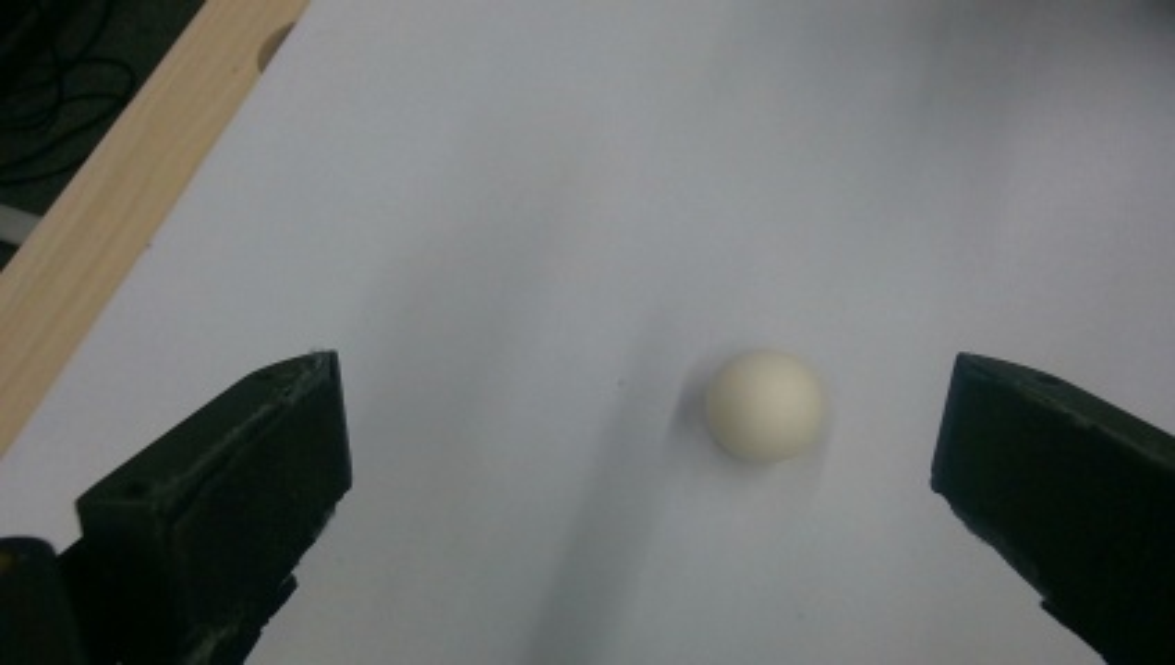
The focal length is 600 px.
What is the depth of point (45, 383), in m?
0.299
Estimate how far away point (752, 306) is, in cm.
25.4
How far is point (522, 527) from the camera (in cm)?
23.2
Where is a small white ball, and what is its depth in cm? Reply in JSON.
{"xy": [766, 394], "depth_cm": 20.1}
